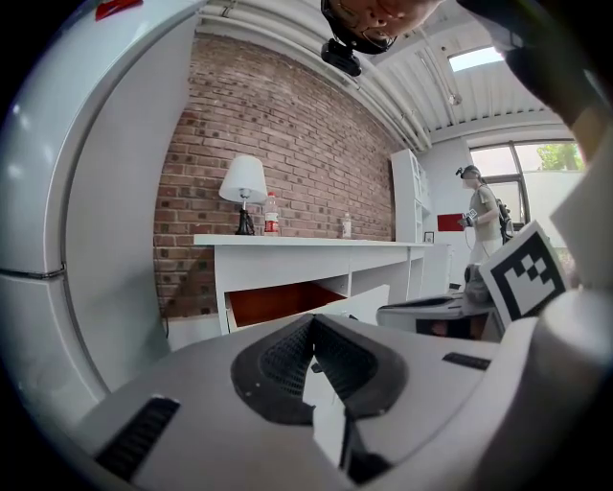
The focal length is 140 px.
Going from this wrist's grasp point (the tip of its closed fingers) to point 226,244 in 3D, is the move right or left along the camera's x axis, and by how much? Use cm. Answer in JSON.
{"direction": "left", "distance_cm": 10.5}

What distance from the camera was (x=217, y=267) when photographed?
202 millimetres

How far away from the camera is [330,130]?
104.6 cm

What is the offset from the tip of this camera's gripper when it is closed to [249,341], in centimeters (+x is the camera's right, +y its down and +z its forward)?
(-4.0, 0.0, -4.3)

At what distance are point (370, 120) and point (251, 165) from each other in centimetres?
184.7

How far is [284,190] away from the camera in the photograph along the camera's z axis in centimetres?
84.3

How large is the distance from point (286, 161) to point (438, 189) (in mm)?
2609

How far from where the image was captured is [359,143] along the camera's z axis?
1268 millimetres

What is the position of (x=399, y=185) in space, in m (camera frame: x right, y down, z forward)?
(1.103, -0.694, 1.491)

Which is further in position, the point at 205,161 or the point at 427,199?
the point at 427,199

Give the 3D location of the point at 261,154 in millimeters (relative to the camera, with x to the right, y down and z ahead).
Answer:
(-264, -518, 747)

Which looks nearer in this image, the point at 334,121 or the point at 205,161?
the point at 205,161

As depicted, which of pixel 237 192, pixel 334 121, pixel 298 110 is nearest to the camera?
pixel 237 192

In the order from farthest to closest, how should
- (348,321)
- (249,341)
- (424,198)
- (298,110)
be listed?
(424,198)
(298,110)
(348,321)
(249,341)

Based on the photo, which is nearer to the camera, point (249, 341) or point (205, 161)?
point (249, 341)

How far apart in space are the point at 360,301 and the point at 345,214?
93.8cm

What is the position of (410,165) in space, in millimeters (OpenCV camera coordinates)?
(1208, -919, 1367)

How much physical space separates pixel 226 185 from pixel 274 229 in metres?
0.268

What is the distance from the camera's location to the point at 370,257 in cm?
44.6

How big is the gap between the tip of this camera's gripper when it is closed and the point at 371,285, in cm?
84.6

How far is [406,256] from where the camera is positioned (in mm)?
656

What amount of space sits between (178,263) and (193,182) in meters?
0.390

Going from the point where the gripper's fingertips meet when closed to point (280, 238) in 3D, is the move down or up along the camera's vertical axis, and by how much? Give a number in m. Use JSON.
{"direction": "up", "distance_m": 0.061}

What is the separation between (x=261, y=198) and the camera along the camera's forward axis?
62.1cm

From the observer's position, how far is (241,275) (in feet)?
0.733

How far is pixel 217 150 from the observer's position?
0.611 metres

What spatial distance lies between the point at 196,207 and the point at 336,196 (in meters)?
0.929
